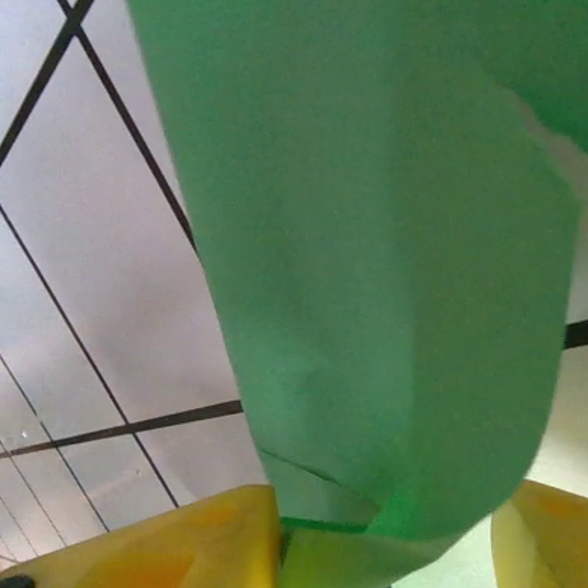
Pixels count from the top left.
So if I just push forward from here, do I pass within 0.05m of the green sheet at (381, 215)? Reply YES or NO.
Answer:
YES
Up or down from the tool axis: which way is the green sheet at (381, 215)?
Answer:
up
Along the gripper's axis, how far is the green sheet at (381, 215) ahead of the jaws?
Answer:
2.8cm
